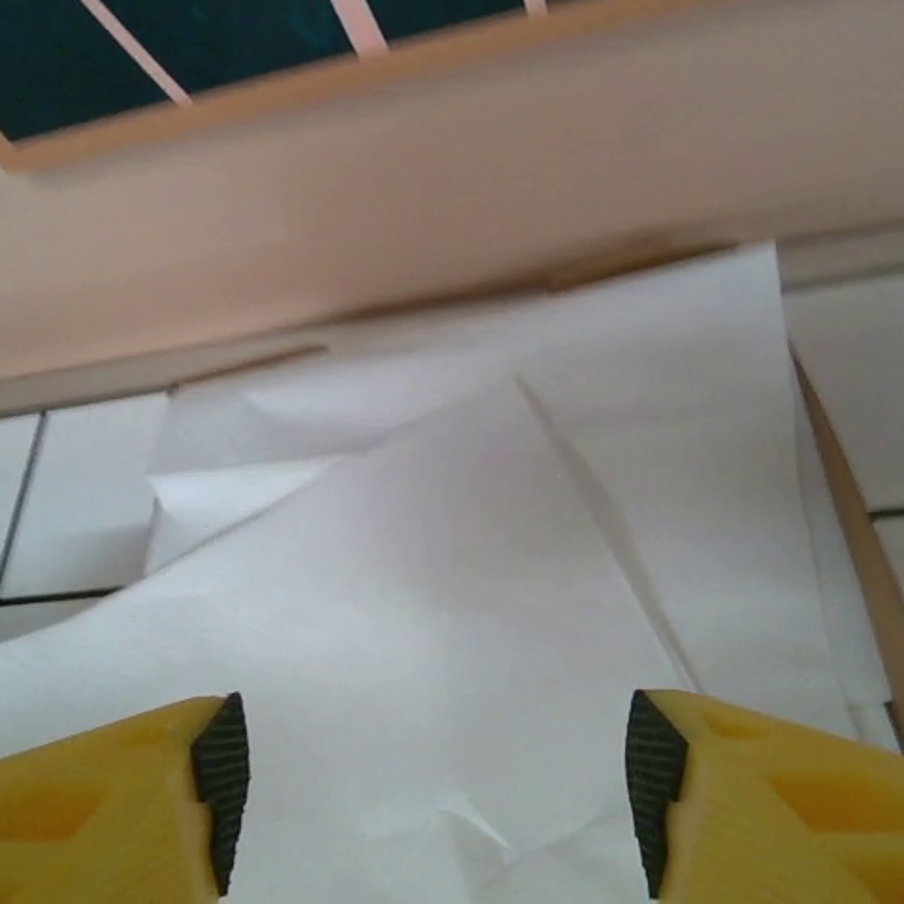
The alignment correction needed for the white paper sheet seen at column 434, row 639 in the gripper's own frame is 2 mm right and 77 mm down.
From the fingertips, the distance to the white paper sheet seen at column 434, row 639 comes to 134 mm.
